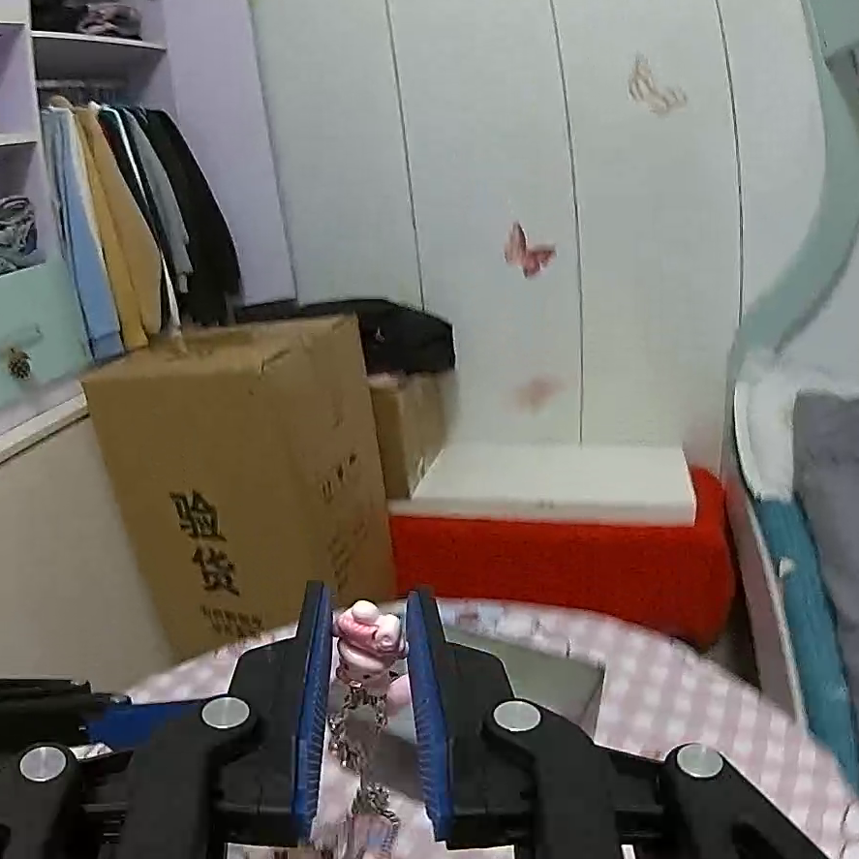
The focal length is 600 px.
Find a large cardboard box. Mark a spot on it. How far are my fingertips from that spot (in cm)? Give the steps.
Where the fingertips would meet: at (369, 618), depth ≈ 12.9 cm
Large cardboard box: at (240, 448), depth ≈ 93.0 cm
Forward = object depth - fingertip depth = 93.0 - 12.9 = 80.1 cm
Right of the fingertips ≈ -19.6 cm
Down from the fingertips ≈ -4.3 cm
Total distance = sqrt(forward^2 + right^2 + down^2) = sqrt(80.1^2 + (-19.6)^2 + (-4.3)^2) = 82.6 cm
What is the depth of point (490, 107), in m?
1.18
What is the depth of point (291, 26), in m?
1.24
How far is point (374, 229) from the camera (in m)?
1.42
